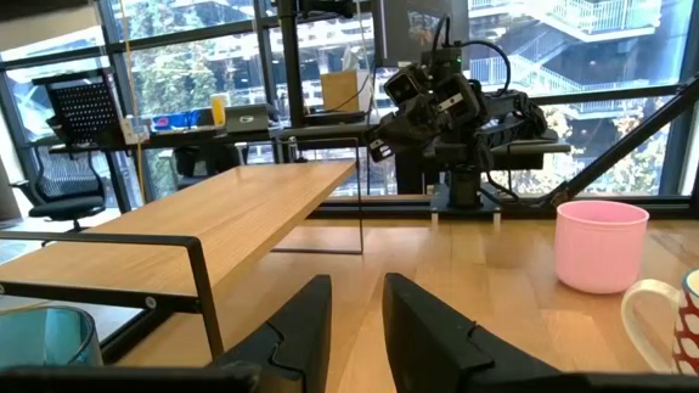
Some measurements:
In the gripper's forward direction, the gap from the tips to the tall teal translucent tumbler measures 7 cm.
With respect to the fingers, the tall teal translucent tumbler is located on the left.
